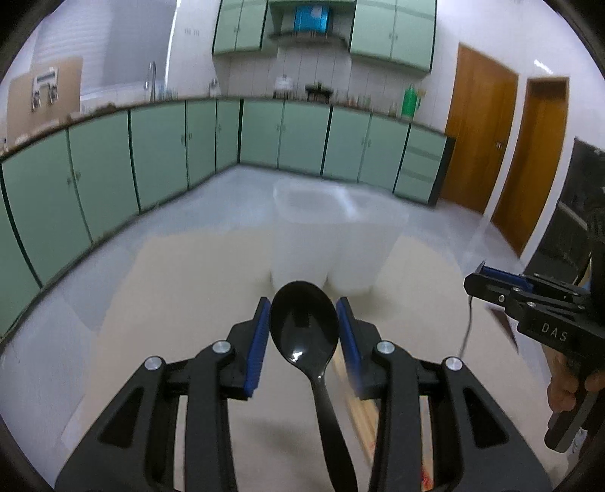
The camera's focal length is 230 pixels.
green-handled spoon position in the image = Not in the image.
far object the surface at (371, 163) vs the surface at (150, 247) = The surface at (371, 163).
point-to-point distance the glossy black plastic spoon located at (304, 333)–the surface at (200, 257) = 25.2 cm.
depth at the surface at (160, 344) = 19.5 cm.
